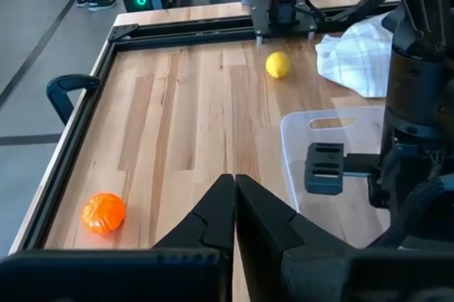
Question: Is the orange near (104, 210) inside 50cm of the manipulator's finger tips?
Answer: yes

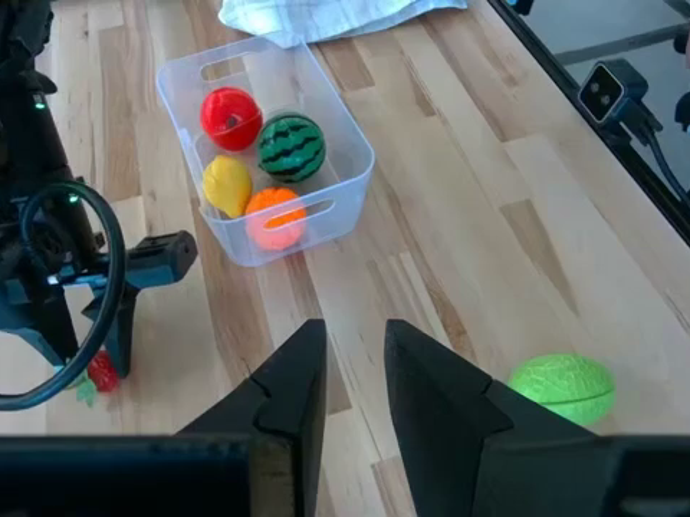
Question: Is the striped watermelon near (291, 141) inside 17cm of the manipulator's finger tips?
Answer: no

